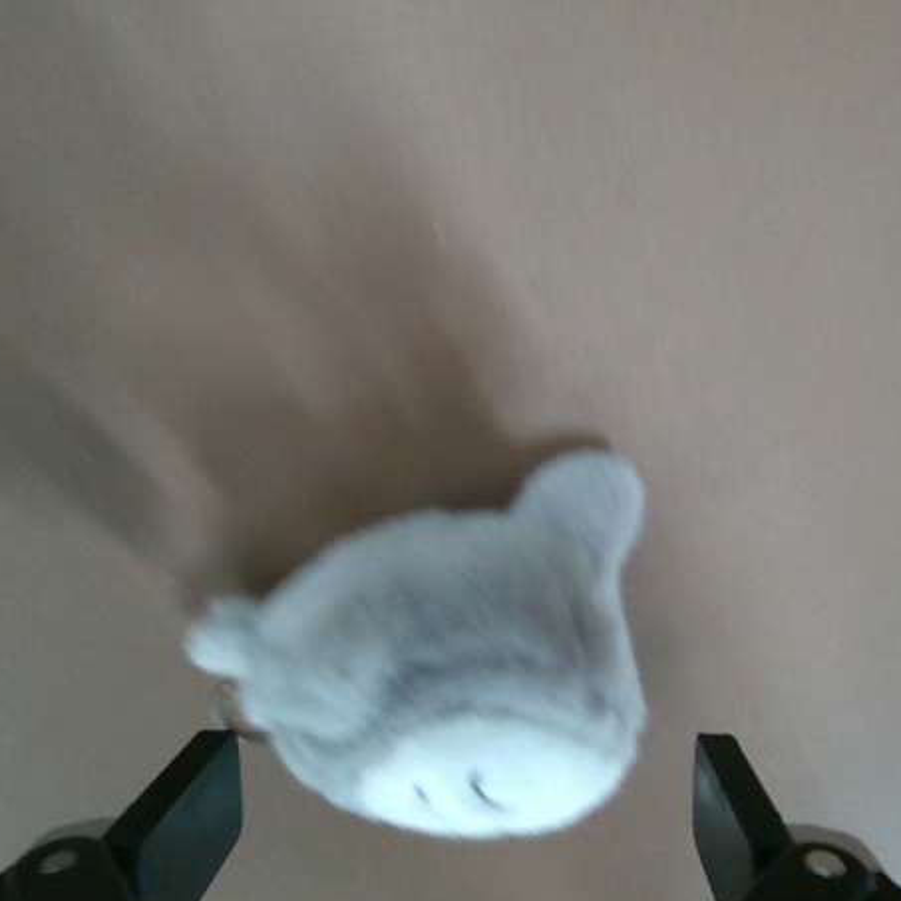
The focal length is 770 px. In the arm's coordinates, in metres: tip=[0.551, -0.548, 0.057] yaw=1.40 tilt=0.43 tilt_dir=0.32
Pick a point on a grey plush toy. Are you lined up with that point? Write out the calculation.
Grey plush toy: pixel (436, 675)
Where the gripper would land: (455, 724)
Offset right in the image ≈ -0.004 m
Offset up in the image ≈ 0.010 m
Image right, in the arm's axes = (cos(yaw), sin(yaw)) = (cos(1.40), sin(1.40)) = (0.170, 0.985)
Image up, in the arm's axes = (-sin(yaw), cos(yaw)) = (-0.985, 0.170)
Move = offset right × image right + offset up × image up = -0.004 × (0.170, 0.985) + 0.010 × (-0.985, 0.170) = (-0.011, -0.002) m
New position = tip + move = (0.551, -0.548) + (-0.011, -0.002) = (0.540, -0.550) m
Distance to move = √((-0.011)² + (-0.002)²) = 0.011 m
Lined up (within 0.02 m)? 0.011 < 0.02, so yes
